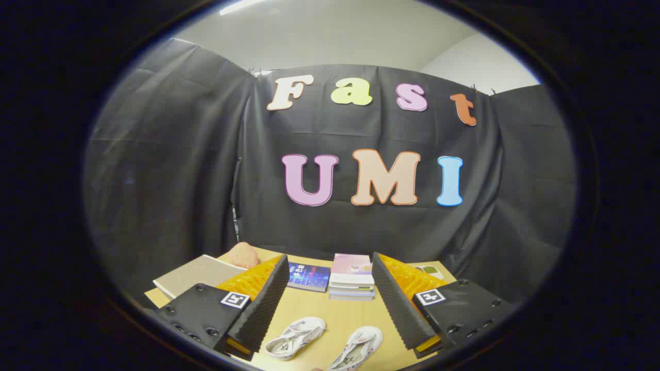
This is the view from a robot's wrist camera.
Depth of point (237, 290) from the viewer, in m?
Approximately 0.07 m.
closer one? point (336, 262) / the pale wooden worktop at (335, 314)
The pale wooden worktop at (335, 314).
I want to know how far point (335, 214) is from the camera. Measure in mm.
Approximately 905 mm.
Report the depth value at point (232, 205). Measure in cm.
Approximately 97 cm.
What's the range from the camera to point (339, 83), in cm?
Approximately 84 cm.
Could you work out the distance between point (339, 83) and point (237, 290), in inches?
Approximately 45 in.
